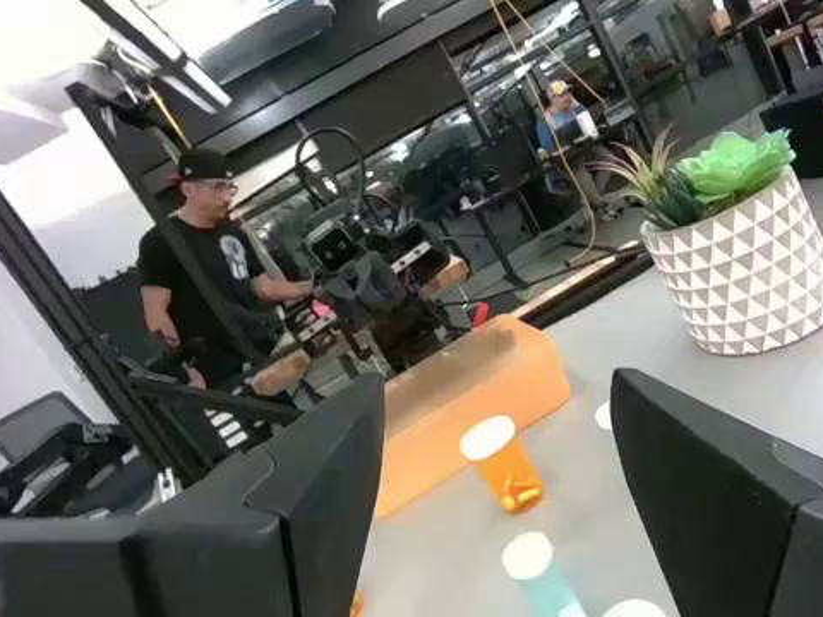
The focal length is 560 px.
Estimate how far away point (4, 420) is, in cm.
330.4
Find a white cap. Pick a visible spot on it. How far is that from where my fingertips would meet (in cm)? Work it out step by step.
Where the fingertips would meet: pixel (510, 399), depth ≈ 10.9 cm
White cap: pixel (491, 434), depth ≈ 43.0 cm
Ahead = object depth - fingertip depth = 43.0 - 10.9 = 32.1 cm
Right of the fingertips ≈ 1.6 cm
Down from the fingertips ≈ 8.2 cm
Total distance = √(ahead² + right² + down²) = √(32.1² + 1.6² + 8.2²) = 33.2 cm
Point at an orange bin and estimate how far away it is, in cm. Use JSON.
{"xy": [496, 376], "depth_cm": 53.1}
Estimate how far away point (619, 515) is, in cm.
36.8
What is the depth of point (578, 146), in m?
3.871
